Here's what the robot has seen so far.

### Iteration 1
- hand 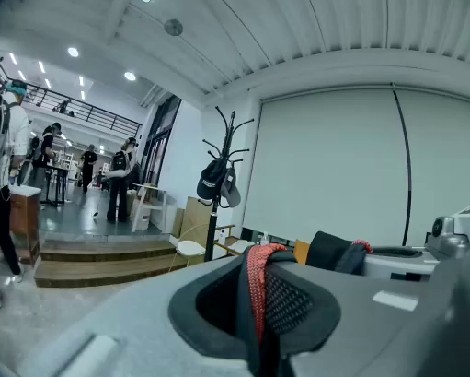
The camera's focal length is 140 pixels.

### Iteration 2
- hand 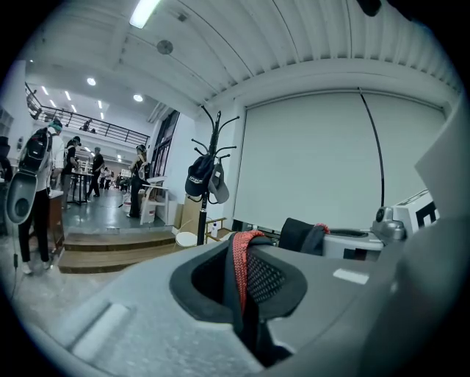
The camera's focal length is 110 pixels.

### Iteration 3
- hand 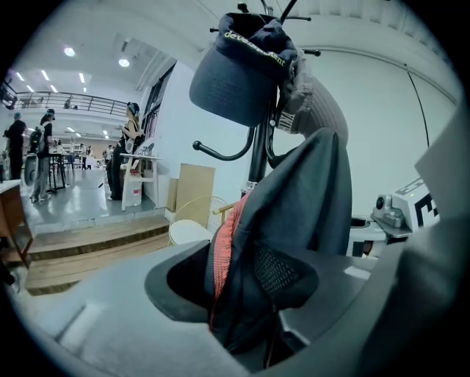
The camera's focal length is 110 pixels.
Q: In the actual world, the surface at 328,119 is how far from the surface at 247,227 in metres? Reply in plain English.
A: Going straight from the surface at 328,119 to the surface at 247,227 covers 0.19 metres.
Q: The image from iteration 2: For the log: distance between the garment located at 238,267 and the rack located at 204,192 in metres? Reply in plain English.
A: The estimated distance from the rack located at 204,192 to the garment located at 238,267 is 0.66 metres.
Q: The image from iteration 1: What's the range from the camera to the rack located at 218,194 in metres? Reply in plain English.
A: The distance from the camera to the rack located at 218,194 is 0.92 metres.
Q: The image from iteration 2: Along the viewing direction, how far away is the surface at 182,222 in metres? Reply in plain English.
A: From where the picture was taken, the surface at 182,222 is about 1.89 metres away.
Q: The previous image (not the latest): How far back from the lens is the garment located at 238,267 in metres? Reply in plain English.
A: The camera sees the garment located at 238,267 at a depth of 0.08 metres.
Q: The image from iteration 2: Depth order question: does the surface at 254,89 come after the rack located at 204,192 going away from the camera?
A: Yes
